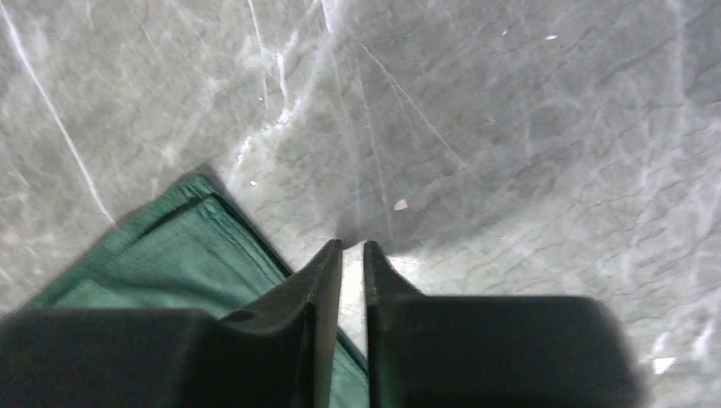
Which way to the dark green soft cloth napkin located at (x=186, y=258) from the tool tip, left or right?
[a] left [b] right
Answer: [a]
